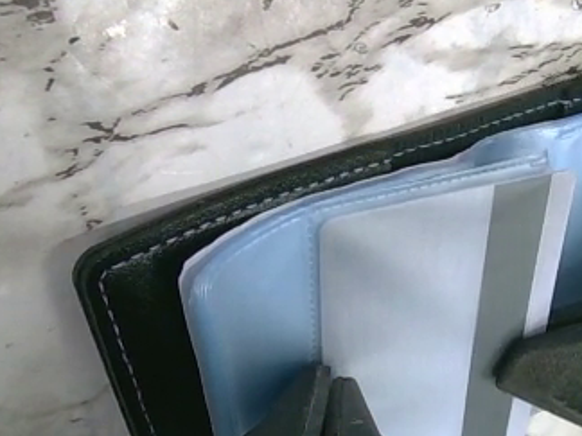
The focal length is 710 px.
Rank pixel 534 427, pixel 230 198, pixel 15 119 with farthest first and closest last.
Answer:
pixel 534 427 > pixel 230 198 > pixel 15 119

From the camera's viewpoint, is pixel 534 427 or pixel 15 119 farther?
pixel 534 427

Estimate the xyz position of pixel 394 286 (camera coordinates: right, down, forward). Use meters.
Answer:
(0.021, 0.014, 0.139)

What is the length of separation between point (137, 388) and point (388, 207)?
0.055 metres

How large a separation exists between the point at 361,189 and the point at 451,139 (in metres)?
0.022

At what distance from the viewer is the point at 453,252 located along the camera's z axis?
14.0cm

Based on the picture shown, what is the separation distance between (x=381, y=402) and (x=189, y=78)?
87mm

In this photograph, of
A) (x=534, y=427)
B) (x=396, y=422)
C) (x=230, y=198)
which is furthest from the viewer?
(x=534, y=427)

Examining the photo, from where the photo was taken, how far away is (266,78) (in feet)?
0.371

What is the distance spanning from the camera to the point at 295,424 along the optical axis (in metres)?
0.107

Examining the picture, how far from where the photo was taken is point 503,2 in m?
0.128

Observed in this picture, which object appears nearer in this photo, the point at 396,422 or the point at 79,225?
the point at 79,225

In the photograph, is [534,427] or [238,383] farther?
[534,427]

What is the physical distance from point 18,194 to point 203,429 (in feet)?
0.192

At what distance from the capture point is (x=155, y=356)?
0.122 metres

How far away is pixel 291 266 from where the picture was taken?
12.6 centimetres

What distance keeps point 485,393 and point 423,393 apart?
0.066 ft

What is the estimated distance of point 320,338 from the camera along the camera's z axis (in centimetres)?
13.8

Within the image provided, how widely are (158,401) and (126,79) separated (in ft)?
0.189

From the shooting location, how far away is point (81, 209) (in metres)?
0.109

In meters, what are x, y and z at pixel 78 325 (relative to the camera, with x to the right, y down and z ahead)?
(-0.035, 0.018, 0.119)

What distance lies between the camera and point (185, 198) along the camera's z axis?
11.7cm

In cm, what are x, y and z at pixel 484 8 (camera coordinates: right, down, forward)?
(3.4, -3.7, 12.7)
